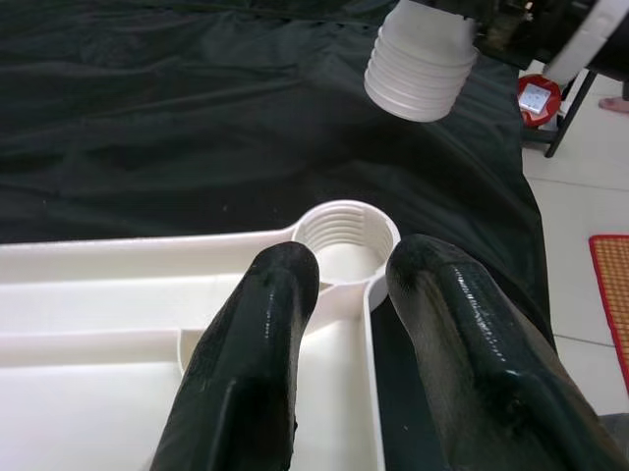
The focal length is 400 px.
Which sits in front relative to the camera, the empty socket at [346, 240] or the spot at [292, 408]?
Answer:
The nearer one is the spot at [292, 408].
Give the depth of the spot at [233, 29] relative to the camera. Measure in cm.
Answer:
Somewhere near 45.2 cm.
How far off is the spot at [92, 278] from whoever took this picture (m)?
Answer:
Roughly 0.228 m.
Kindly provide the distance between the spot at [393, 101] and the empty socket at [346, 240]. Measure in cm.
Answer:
My estimate is 8.1 cm.
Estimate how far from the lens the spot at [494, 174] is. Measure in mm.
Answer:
Depth: 291 mm.
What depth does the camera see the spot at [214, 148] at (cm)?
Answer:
The depth is 31.8 cm.
